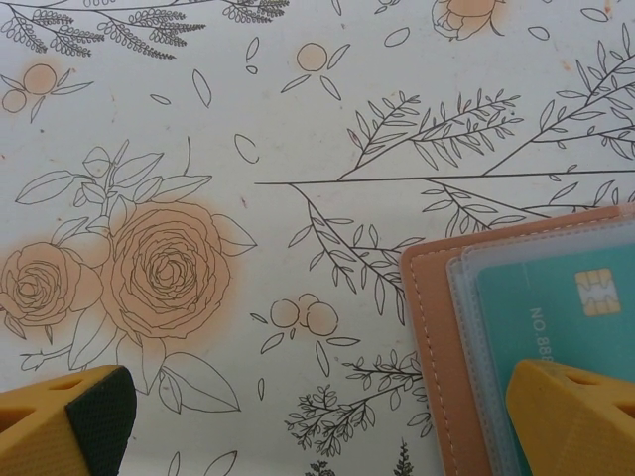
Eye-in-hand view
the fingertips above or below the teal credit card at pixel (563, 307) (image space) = below
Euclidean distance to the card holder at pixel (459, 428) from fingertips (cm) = 4.0
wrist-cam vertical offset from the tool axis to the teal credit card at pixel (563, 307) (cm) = up by 1.4
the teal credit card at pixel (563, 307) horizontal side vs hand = right
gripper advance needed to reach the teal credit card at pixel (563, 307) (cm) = 1.1
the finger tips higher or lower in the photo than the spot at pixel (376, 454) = higher
